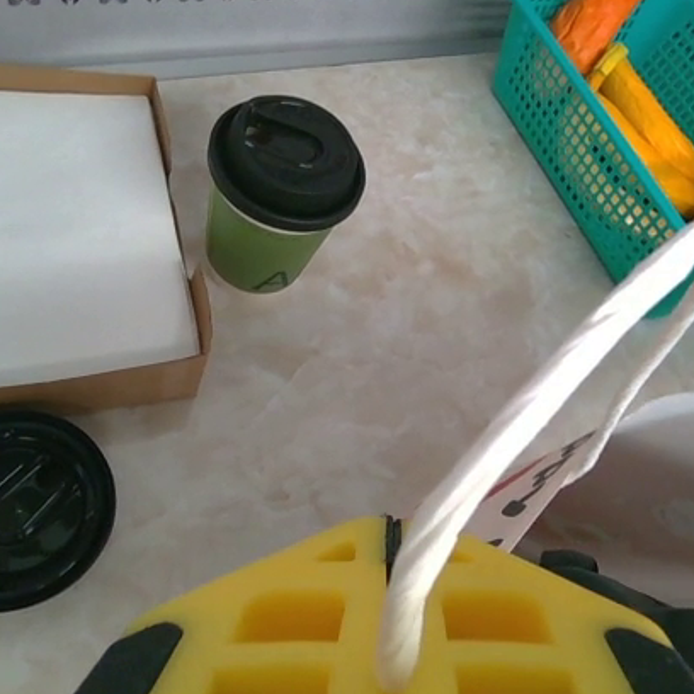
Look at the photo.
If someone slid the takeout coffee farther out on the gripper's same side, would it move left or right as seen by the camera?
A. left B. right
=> A
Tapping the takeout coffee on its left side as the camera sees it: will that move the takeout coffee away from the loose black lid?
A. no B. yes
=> B
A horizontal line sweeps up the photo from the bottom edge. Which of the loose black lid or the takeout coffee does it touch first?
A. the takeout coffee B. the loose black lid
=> B
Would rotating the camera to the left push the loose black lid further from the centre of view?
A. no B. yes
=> A
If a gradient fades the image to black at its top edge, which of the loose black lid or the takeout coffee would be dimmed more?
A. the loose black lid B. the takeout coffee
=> B
